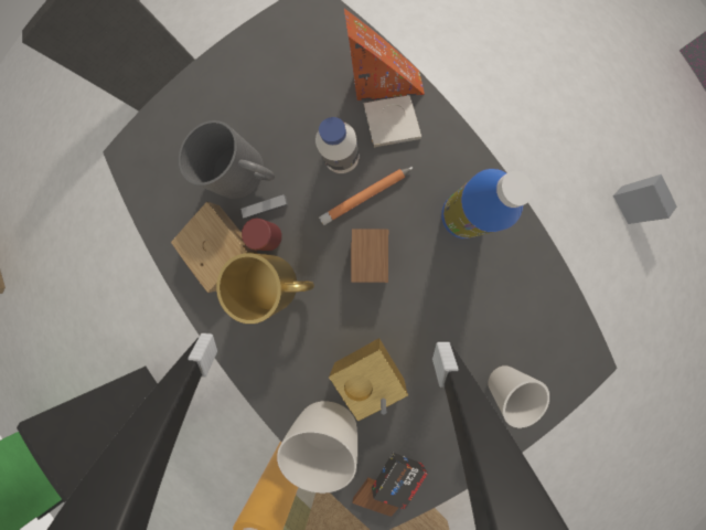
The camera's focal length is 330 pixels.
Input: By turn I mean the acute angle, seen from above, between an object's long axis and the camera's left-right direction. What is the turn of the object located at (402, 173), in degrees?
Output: 31
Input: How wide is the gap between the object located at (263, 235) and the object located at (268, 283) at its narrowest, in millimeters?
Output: 5
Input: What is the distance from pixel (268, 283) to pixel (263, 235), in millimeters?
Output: 79
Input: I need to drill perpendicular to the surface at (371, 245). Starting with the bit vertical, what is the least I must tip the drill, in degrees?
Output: 0
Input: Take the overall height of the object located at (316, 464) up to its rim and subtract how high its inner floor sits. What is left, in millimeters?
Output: 97
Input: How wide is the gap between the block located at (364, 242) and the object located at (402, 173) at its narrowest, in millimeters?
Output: 28
